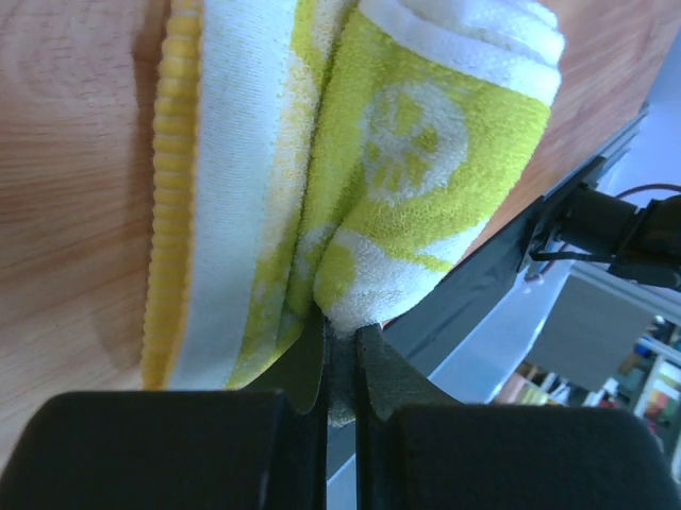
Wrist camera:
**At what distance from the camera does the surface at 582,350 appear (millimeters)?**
Looks like 2212 millimeters.

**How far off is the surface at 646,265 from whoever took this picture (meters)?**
About 0.370 meters from the camera.

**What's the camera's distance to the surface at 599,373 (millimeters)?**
2215 millimeters from the camera.

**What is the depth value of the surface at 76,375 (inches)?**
Depth: 4.3 inches.

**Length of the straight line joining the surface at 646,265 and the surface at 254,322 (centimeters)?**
I get 38.7 centimeters.

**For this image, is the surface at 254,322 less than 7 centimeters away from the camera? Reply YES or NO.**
NO

